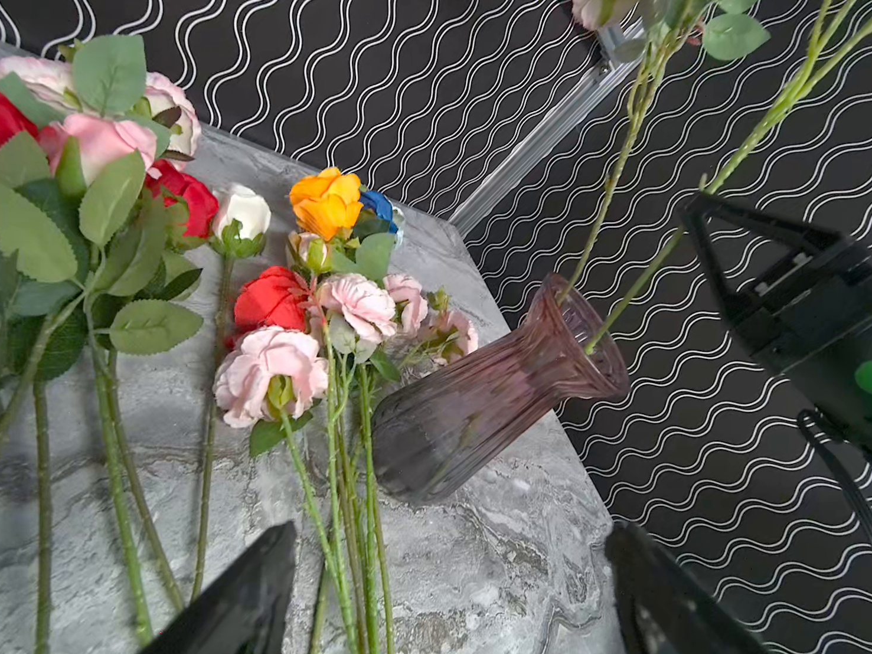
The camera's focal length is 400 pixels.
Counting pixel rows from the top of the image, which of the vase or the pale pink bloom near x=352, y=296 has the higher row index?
the vase
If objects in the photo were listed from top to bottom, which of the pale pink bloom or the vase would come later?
the vase
